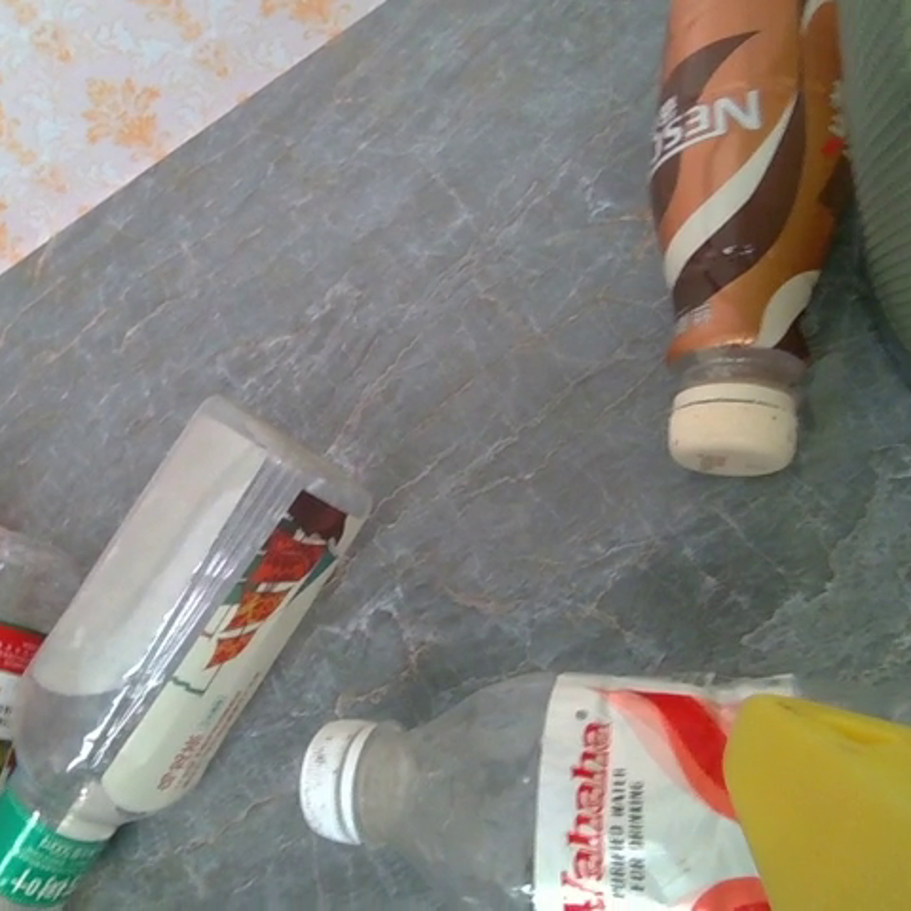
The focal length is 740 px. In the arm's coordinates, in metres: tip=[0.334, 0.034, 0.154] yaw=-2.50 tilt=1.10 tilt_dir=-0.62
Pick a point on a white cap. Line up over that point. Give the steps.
White cap: at (331, 760)
Going straight down, the gripper lands at: (559, 794)
Error right in the image ≈ -0.066 m
Error up in the image ≈ 0.014 m
Image right, in the arm's axes = (cos(yaw), sin(yaw)) = (cos(-2.50), sin(-2.50)) = (-0.801, -0.598)
Image up, in the arm's axes = (-sin(yaw), cos(yaw)) = (0.598, -0.801)
Move = error right × image right + error up × image up = -0.066 × (-0.801, -0.598) + 0.014 × (0.598, -0.801) = (0.061, 0.028) m
Goal = tip + move = (0.334, 0.034) + (0.061, 0.028) = (0.395, 0.062) m
Length of the move = √(0.061² + 0.028²) = 0.067 m
Lined up already (within 0.02 m)? 0.067 ≥ 0.02, so no
